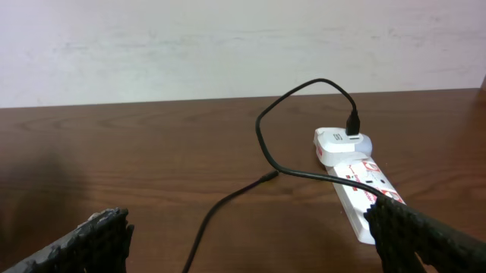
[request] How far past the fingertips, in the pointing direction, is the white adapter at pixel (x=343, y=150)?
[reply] Approximately 21.9 centimeters.
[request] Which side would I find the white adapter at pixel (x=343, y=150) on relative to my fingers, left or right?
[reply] Right.
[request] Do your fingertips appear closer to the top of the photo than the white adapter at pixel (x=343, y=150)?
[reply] No.
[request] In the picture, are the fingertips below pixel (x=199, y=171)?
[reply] Yes.
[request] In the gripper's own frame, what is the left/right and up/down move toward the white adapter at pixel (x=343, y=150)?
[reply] Right by 13.6 centimeters; down by 8.3 centimeters.
